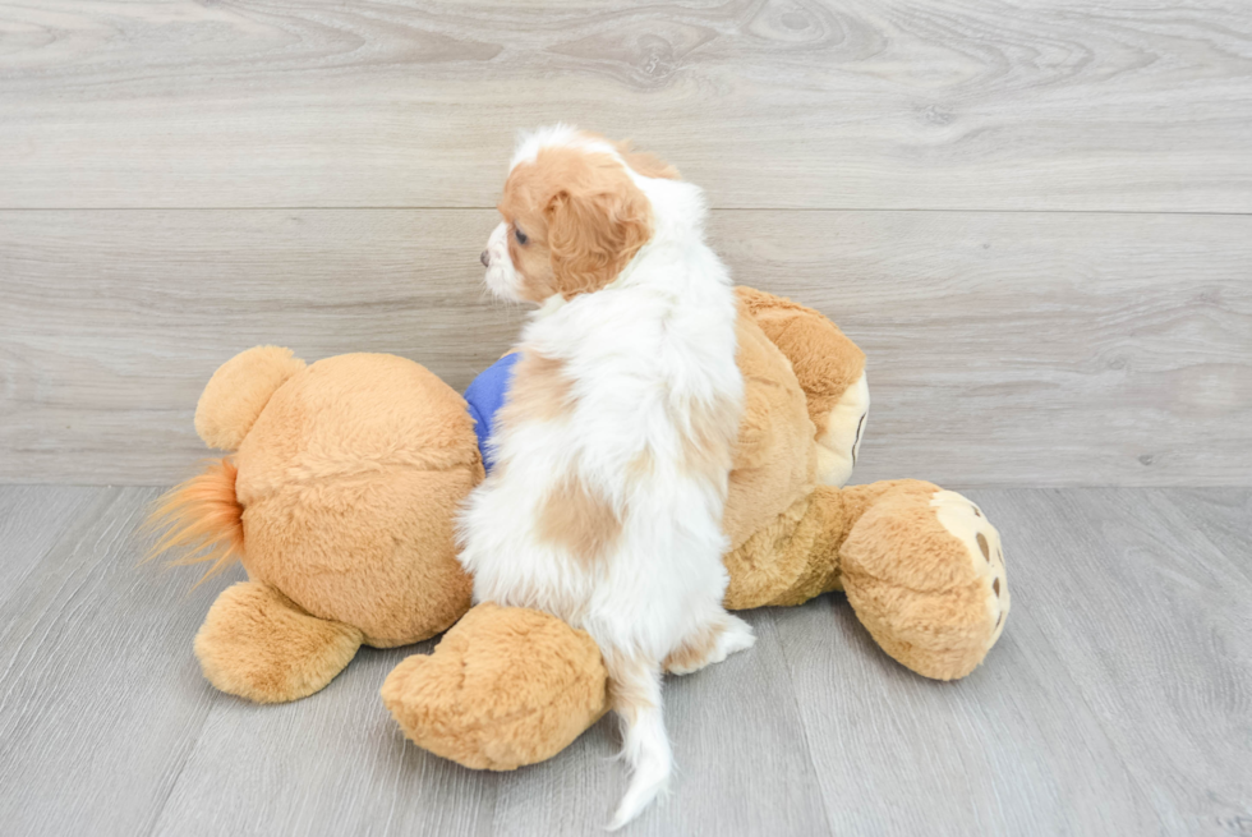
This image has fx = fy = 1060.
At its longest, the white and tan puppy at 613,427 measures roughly 33.4cm.
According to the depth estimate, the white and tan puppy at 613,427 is 50.1cm from the camera.
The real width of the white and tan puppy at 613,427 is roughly 11.8cm.
